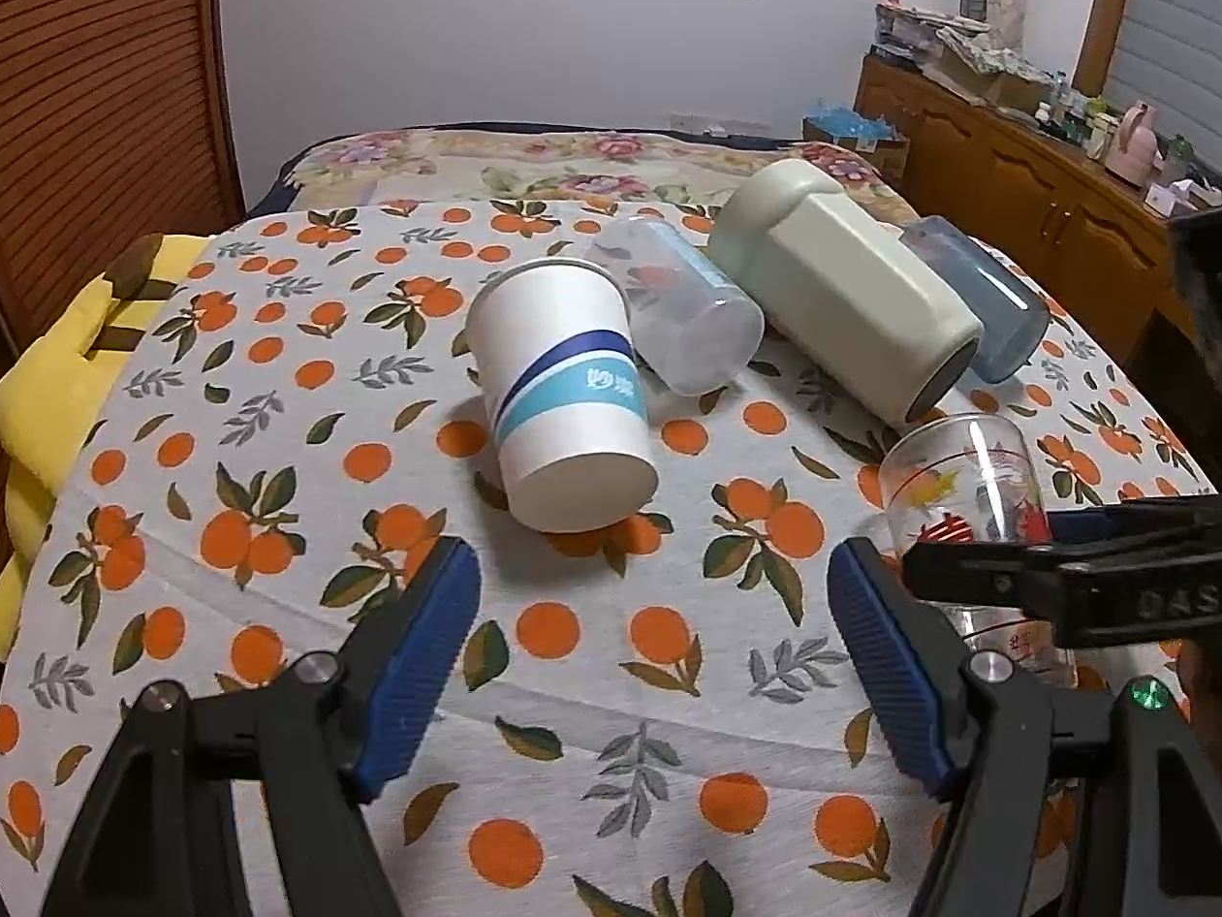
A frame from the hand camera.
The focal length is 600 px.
In the real world, how wide is the paper cup seen at (547, 327)? (Unit: centimeters) Just the number.
Answer:
5.3
What would the paper cup seen at (547, 327) measure tip to tip? (Unit: centimeters) Just the number.
Answer:
10.1
When you look at this picture and think about how far things are from the camera, which would you say is nearer, the floral blanket seen at (428, 165) or the paper cup seen at (547, 327)?
Answer:
paper cup
Based on this photo, what's the distance between the paper cup seen at (547, 327) and the floral blanket seen at (428, 165)? (Unit: centimeters) Just the number.
Answer:
106.2
